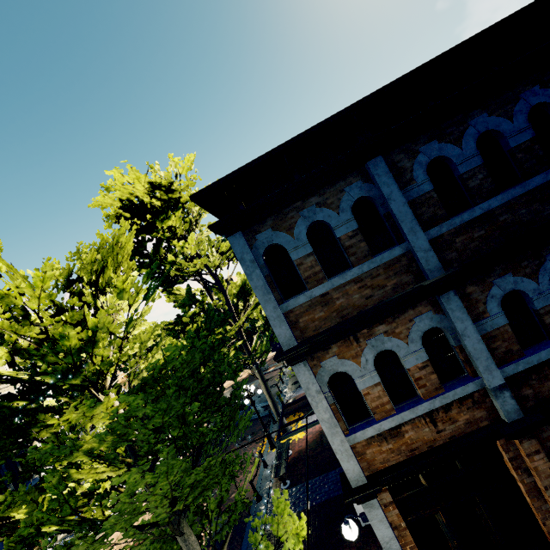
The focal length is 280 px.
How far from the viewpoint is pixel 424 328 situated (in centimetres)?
514

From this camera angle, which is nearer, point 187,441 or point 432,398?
point 187,441

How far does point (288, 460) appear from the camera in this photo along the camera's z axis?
511 inches

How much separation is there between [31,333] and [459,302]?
701 centimetres

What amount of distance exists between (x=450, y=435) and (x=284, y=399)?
16.6 metres

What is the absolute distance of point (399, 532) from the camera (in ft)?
17.1

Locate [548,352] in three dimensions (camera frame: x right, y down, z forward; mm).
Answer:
(4840, 1375, 4863)

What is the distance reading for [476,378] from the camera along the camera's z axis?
16.5ft

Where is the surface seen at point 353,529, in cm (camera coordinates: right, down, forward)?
(148, 478, 516)

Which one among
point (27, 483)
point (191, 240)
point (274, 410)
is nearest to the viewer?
point (191, 240)

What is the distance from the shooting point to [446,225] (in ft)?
16.6

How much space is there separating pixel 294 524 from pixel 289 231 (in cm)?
554

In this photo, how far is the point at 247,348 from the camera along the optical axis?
1455cm

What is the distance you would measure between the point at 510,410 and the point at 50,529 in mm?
7441

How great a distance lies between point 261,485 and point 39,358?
11697mm

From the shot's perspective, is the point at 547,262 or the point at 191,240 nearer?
the point at 547,262

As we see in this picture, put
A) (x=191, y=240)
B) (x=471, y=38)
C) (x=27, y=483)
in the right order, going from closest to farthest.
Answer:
(x=471, y=38), (x=191, y=240), (x=27, y=483)

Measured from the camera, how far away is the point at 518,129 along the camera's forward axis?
497cm

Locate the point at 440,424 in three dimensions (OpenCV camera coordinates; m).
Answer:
(3.09, 2.78, 5.13)

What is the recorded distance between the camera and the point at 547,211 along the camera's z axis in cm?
496

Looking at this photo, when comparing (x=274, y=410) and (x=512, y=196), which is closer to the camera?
(x=512, y=196)

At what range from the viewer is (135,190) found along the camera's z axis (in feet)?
40.0

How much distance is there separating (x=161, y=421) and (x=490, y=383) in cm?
568
